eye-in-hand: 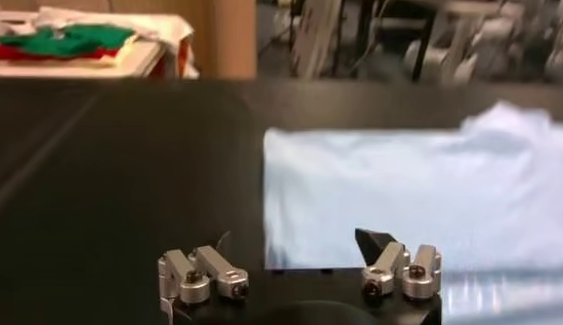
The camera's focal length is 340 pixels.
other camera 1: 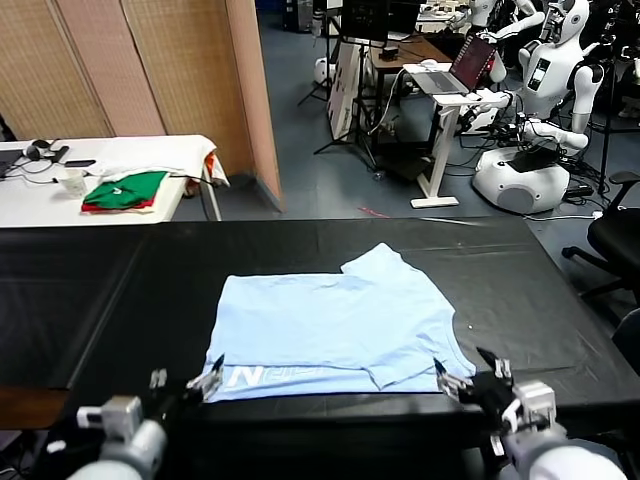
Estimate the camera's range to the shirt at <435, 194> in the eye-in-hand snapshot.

about 39.3 centimeters

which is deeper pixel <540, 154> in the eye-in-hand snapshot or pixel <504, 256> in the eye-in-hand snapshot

pixel <540, 154> in the eye-in-hand snapshot

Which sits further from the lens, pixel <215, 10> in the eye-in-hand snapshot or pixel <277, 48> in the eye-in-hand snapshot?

pixel <277, 48> in the eye-in-hand snapshot

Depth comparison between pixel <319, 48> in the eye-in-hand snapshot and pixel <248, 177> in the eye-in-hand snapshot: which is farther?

pixel <319, 48> in the eye-in-hand snapshot

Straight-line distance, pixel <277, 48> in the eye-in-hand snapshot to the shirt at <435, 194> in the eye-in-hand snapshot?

about 349.2 centimeters

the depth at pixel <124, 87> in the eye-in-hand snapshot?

about 60.2 centimeters

